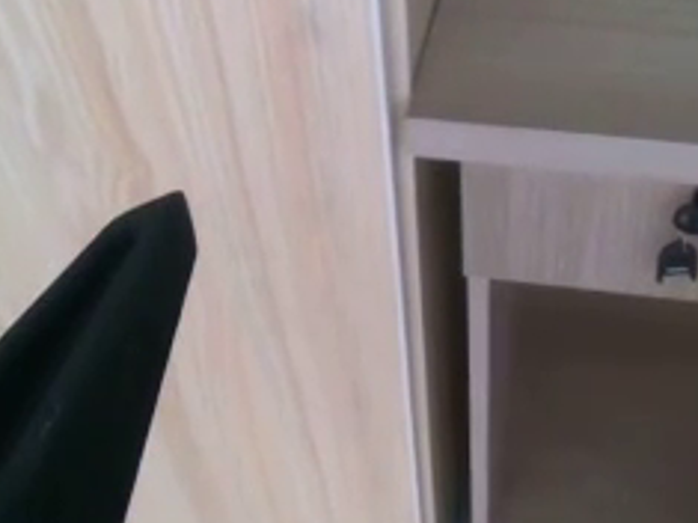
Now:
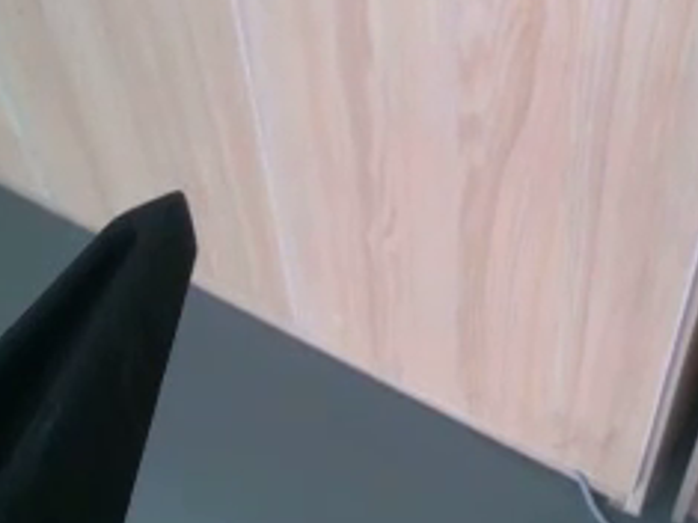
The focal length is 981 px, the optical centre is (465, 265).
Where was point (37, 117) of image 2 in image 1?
out of view
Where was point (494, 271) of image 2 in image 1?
[200, 427]
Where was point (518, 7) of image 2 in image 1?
[116, 167]
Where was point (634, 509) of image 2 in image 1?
out of view
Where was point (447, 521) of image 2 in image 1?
out of view
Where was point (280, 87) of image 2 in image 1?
out of view
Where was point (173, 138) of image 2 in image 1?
out of view
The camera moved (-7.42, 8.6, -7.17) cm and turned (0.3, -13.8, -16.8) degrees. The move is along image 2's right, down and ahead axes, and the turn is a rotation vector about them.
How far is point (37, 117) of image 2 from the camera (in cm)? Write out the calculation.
Same point in image 1: out of view, so can't triangulate
Depth ≈ 109.0 cm
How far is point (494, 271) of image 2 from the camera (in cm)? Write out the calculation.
Same point in image 1: (200, 427)
Lens distortion: small
With the camera's turn undone = (200, 427) rotated by (-0.3, 13.8, 16.8) degrees = (405, 379)
Disparity in y = 379 − 271 = 108 px
Pixels from centre = 379 − 265 = 114 px
Depth = (focal length × move down − pixels from centre × move ahead) ÷ disparity = (981 × 8.6 − 114 × (-7.17)) ÷ 108 = (8436.6 − (-817.38)) ÷ 108 = 9253.98 ÷ 108 = 85.7 cm
